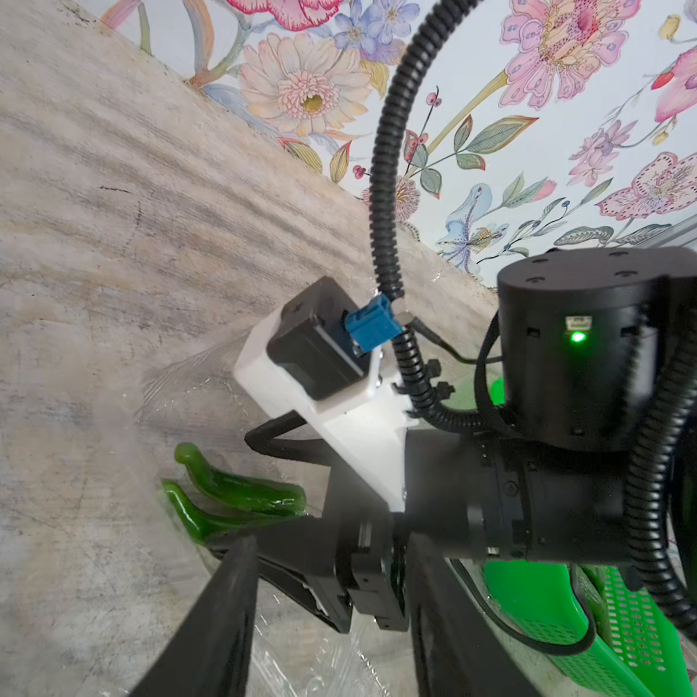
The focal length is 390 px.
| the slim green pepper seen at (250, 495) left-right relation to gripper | Left |
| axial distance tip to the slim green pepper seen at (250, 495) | 102mm |
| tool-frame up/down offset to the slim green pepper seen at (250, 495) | Down 90mm |
